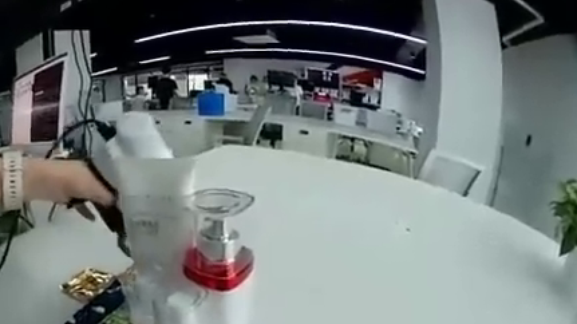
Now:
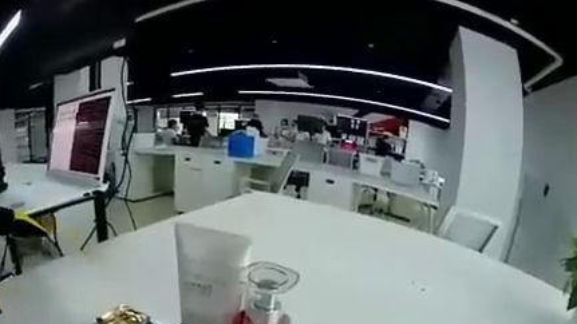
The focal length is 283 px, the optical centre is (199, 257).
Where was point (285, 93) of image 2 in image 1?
[254, 50]
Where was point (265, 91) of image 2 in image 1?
[233, 50]
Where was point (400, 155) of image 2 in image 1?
[376, 106]
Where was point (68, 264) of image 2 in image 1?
[37, 235]
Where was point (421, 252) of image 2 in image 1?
[402, 194]
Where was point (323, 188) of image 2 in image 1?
[297, 139]
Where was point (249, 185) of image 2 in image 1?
[222, 141]
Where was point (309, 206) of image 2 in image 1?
[282, 154]
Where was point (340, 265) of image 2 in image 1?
[317, 208]
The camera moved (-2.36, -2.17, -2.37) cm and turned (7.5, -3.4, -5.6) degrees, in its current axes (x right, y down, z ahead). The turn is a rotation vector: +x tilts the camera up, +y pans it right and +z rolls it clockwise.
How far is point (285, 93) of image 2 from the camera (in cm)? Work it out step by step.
In image 1: (254, 50)
Lens distortion: too large to triangulate
Estimated depth ≈ 482.9 cm
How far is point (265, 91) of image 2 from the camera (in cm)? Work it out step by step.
In image 1: (233, 50)
Lens distortion: too large to triangulate
Estimated depth ≈ 491.2 cm
